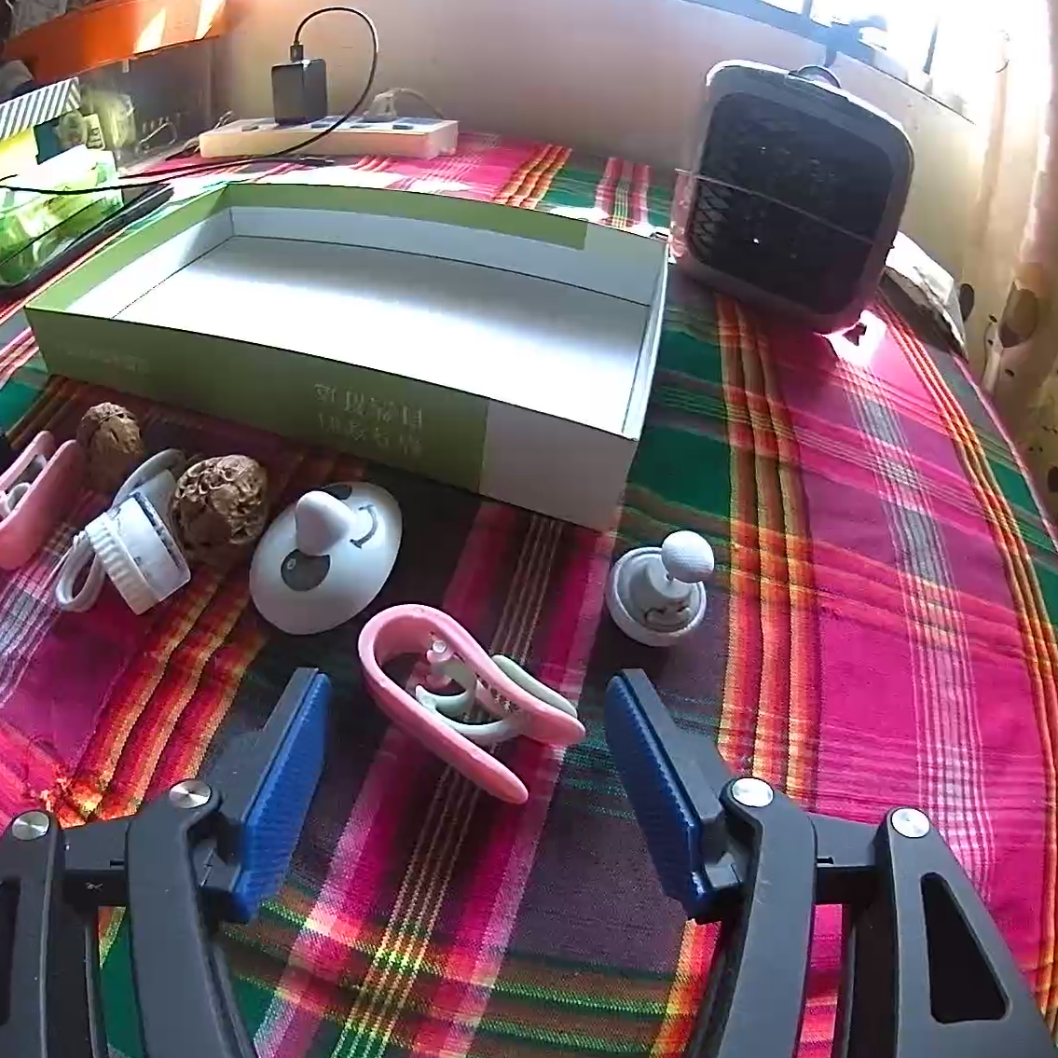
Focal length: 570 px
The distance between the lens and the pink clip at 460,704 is 0.112 m.
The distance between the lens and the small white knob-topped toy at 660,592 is 0.126 m.
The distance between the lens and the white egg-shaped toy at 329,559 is 0.125 m.
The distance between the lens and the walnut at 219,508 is 0.127 m.
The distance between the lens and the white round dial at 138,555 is 0.120 m.
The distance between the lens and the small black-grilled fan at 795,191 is 0.200 m.
